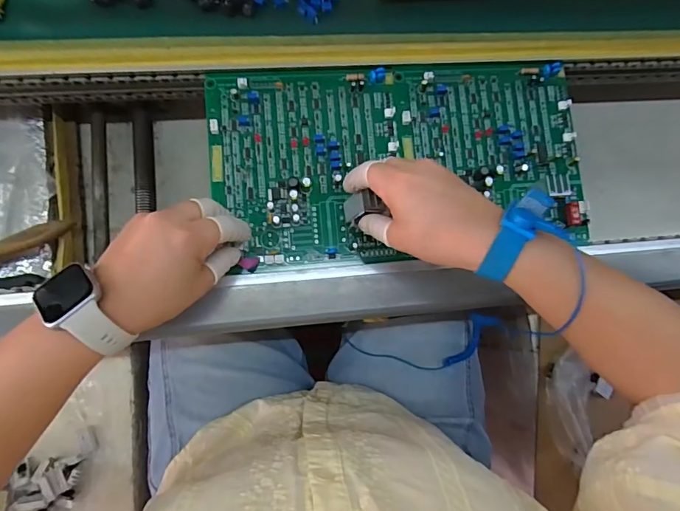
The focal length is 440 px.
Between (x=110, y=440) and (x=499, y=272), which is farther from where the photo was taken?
(x=110, y=440)

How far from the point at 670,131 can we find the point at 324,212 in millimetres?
515

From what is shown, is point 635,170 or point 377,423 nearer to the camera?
point 377,423

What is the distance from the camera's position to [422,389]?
522mm

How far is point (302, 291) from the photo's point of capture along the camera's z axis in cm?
38.3

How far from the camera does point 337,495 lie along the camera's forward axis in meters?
0.269

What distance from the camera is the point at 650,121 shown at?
0.602 meters

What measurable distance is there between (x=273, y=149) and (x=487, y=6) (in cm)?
28.1

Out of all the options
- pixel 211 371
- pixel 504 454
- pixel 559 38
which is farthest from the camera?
pixel 504 454

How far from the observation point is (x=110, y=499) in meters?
0.555

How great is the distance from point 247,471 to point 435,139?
0.328 meters

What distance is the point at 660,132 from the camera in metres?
0.596

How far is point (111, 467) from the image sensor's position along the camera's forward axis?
0.563 meters

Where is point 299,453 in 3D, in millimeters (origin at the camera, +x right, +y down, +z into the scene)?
(-29, 141, 313)

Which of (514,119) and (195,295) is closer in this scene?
(195,295)

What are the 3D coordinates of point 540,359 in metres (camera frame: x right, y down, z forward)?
(0.284, 0.148, 0.620)

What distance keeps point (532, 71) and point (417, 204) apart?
24.3 centimetres

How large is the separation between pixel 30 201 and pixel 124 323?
0.870ft

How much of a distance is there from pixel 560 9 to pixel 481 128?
19.2 centimetres

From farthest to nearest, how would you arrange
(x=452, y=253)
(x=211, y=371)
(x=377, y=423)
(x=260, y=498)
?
1. (x=211, y=371)
2. (x=377, y=423)
3. (x=452, y=253)
4. (x=260, y=498)

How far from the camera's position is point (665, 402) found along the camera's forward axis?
30.0 cm

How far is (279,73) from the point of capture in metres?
0.417

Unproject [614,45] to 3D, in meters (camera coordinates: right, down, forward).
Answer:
(0.278, -0.212, 0.444)
